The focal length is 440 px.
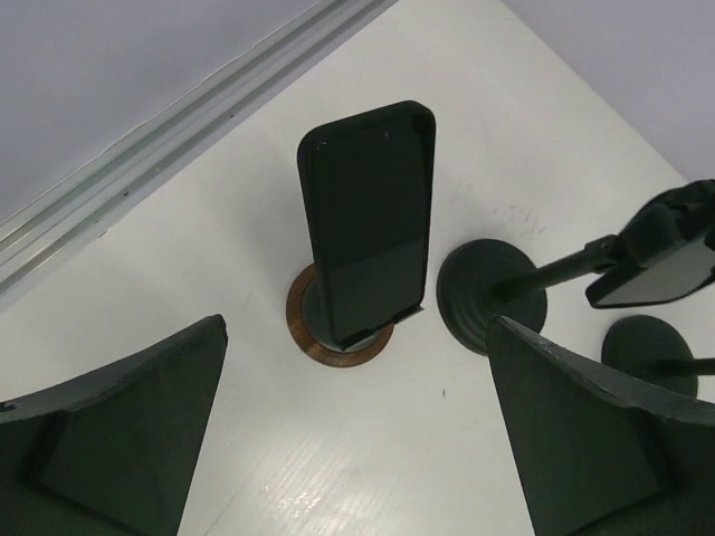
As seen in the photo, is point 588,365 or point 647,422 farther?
point 588,365

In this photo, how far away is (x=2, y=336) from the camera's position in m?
0.298

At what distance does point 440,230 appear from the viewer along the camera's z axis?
42.0cm

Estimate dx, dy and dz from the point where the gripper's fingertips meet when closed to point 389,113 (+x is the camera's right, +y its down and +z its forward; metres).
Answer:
(0.016, -0.094, 0.058)

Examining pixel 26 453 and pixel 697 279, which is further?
pixel 697 279

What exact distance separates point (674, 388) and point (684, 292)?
0.222 m

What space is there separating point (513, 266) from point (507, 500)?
206 mm

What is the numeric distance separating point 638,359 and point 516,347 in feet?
1.267

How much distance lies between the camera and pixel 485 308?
39.3 centimetres

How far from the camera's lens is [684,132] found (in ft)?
1.682

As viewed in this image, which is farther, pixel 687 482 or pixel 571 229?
pixel 571 229

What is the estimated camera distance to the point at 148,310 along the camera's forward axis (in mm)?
329

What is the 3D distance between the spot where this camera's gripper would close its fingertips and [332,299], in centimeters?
11.4

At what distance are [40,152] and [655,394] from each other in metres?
0.395

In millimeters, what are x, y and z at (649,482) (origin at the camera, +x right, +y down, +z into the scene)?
(45, 32, 67)

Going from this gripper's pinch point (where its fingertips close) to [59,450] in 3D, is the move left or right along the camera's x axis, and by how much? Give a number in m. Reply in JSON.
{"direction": "left", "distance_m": 0.046}

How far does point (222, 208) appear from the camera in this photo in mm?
366

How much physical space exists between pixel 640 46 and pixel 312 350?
19.08 inches

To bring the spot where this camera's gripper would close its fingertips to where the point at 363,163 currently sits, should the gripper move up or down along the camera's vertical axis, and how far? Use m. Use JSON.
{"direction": "up", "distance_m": 0.071}

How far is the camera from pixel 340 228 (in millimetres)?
231

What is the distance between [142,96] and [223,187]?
0.103m

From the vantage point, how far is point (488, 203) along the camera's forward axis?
0.445m

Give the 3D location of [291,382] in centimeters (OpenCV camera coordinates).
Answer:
(-5.4, 8.4, 34.4)

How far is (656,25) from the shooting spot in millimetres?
455

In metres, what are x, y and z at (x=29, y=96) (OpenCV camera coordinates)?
(-0.213, -0.115, 0.279)

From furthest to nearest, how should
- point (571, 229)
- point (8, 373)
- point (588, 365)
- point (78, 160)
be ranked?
point (571, 229)
point (78, 160)
point (8, 373)
point (588, 365)

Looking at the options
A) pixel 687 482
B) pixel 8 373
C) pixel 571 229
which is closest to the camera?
pixel 687 482
